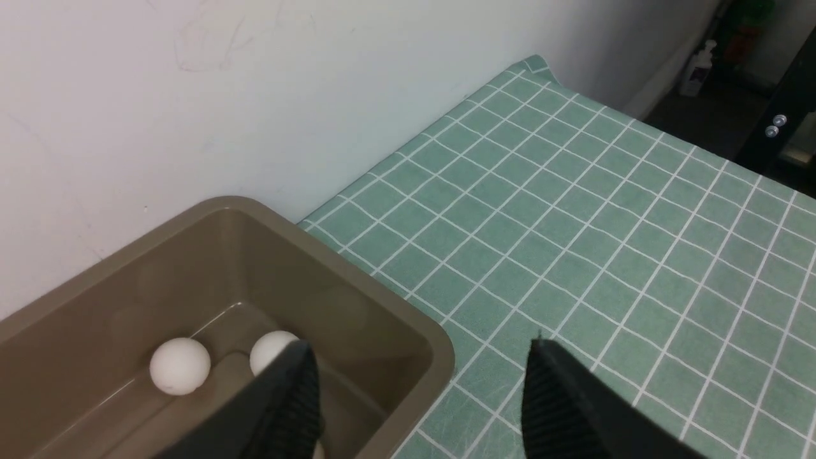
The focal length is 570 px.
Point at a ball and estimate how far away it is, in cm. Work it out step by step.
Pixel: (180, 361)
Edge pixels: (159, 346), (199, 385)
Size in the image = sqrt((199 - 159)^2 + (385 - 346)^2) = 56 px
Real size: about 3.9 cm
Depth = focal length * real size / size in the image = 570 * 3.9 / 56 = 39.7 cm
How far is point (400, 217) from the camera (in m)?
0.587
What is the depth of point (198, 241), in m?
0.426
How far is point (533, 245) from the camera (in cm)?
57.7
